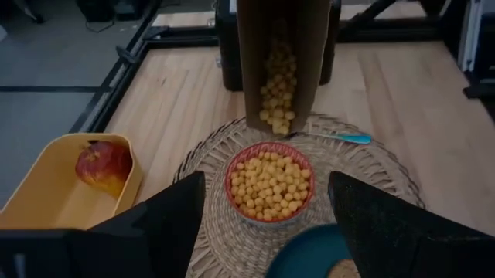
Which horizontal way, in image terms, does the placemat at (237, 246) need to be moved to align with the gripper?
right
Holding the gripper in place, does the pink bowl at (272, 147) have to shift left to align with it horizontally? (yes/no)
yes
